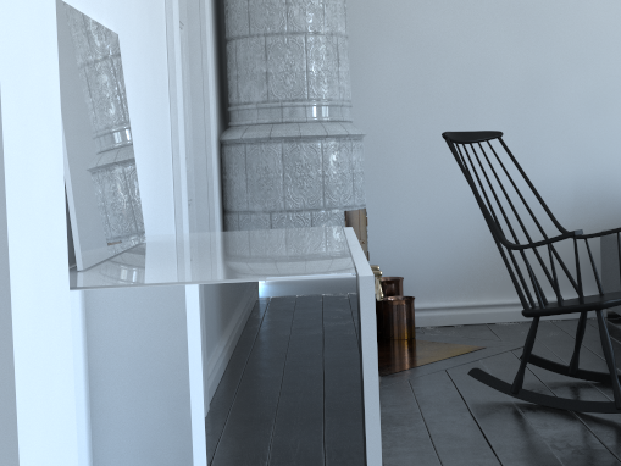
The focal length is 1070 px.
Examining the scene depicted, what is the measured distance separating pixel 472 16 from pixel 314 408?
166 inches

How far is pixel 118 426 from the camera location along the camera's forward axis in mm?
1731

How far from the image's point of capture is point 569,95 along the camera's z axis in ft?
18.4

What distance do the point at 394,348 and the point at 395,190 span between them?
3.10ft

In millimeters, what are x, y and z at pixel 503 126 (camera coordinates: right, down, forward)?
(1026, -568, 5637)

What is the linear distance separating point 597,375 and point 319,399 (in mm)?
2666

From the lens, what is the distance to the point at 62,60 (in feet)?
6.60

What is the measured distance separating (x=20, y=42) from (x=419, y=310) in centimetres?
475

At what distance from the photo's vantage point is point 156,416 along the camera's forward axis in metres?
1.73

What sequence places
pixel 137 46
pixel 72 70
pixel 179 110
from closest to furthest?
pixel 72 70, pixel 137 46, pixel 179 110

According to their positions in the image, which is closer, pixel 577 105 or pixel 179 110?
pixel 179 110

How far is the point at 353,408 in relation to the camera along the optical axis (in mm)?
1726

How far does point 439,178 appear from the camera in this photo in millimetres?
5662

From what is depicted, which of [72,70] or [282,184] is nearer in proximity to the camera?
[72,70]

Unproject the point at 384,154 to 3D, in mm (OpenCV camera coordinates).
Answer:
(394, -417, 5655)

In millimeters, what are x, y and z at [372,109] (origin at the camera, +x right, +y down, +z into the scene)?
(329, -654, 5641)

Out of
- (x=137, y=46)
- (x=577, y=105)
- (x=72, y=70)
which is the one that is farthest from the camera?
(x=577, y=105)

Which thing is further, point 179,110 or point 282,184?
point 282,184

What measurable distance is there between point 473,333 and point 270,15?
1.88m

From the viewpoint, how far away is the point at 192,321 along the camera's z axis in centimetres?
172

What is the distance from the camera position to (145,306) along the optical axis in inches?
67.6

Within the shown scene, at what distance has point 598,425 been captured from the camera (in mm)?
3516

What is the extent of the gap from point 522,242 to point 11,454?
488 centimetres
